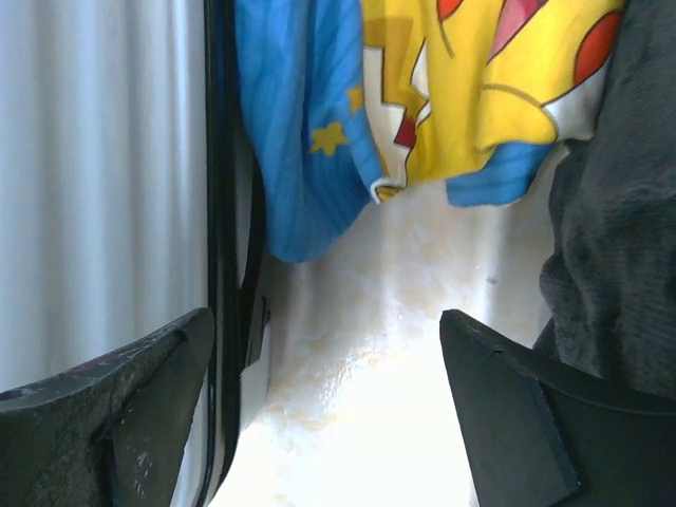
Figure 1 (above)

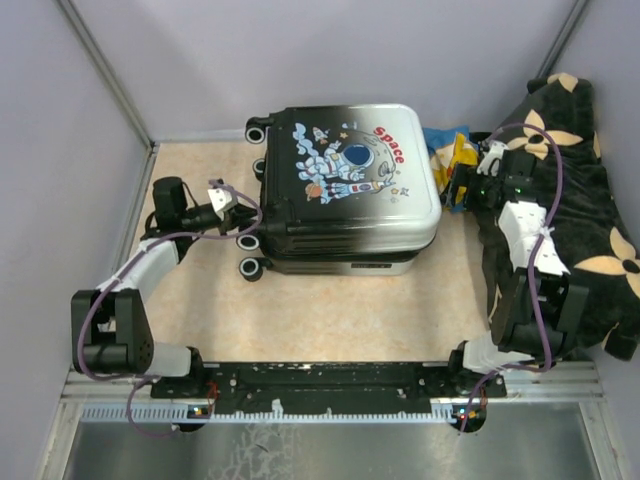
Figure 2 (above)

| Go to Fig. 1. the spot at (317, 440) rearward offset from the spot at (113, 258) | 15 cm. |
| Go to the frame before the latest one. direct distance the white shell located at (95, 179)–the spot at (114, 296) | 5 cm. |
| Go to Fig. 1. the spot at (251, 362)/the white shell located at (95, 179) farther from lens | The spot at (251, 362). |
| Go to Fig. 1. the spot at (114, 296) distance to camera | 16 cm. |
